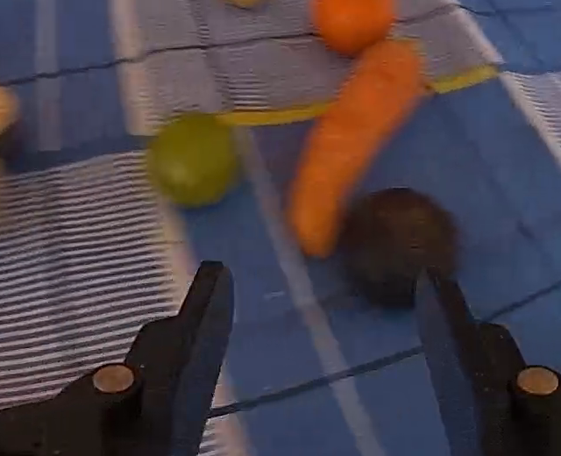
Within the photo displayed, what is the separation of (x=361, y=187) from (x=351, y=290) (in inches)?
1.76

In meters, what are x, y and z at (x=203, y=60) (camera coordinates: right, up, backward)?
(-0.035, 0.075, -0.233)

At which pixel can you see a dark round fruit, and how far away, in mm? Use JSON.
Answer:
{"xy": [398, 241], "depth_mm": 173}

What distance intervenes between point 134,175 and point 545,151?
17.9 centimetres

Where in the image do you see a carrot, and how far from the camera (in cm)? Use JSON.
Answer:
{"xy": [352, 127], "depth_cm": 19.7}

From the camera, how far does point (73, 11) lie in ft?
0.778

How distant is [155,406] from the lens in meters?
0.077

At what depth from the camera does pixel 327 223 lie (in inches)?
7.35

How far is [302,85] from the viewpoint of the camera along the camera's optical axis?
0.759 ft

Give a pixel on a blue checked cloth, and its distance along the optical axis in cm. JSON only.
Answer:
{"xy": [547, 137], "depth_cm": 22.8}

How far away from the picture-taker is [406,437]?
159 mm

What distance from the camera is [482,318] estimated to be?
181mm

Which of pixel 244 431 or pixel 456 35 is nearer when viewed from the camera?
pixel 244 431

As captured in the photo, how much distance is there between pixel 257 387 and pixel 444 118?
5.63 inches

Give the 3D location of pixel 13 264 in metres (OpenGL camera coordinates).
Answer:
(-0.095, -0.016, -0.176)

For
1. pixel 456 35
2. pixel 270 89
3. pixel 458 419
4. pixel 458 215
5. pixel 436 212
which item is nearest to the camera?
pixel 458 419

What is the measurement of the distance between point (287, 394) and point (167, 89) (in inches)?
5.32

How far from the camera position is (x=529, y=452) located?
0.213ft

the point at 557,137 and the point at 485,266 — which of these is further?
the point at 557,137

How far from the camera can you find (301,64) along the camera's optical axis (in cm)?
23.7
